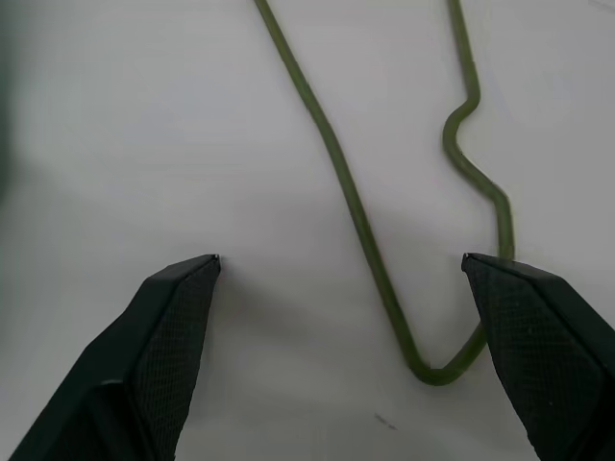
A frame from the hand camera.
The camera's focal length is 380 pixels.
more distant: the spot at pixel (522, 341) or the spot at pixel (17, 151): spot at pixel (17, 151)
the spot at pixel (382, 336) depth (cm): 10
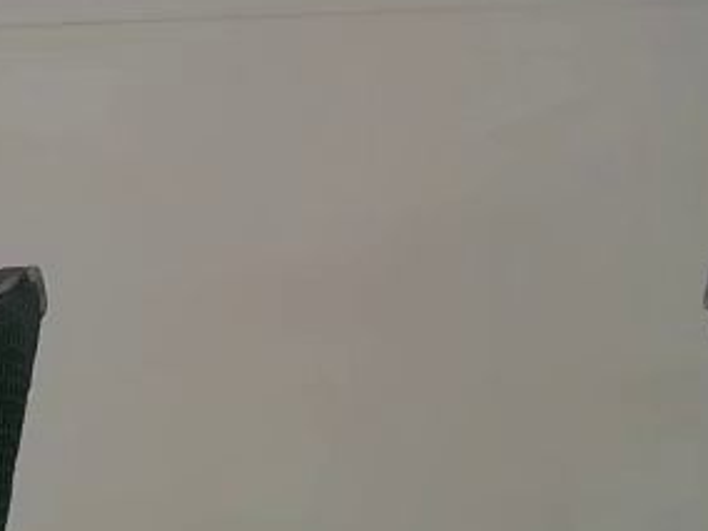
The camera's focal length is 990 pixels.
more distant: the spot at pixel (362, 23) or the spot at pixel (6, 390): spot at pixel (362, 23)
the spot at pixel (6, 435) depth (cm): 9
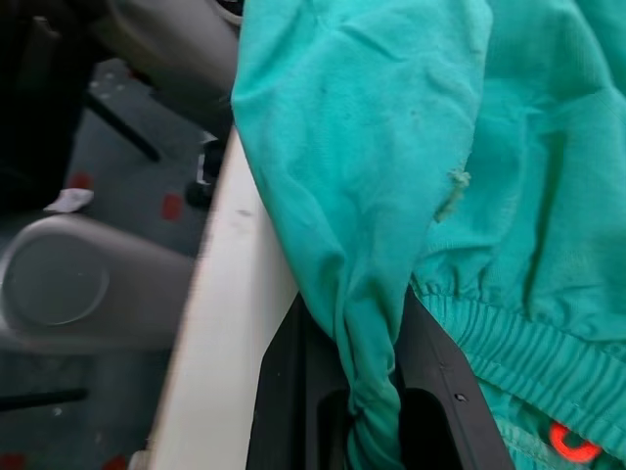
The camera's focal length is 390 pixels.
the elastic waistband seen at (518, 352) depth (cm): 9
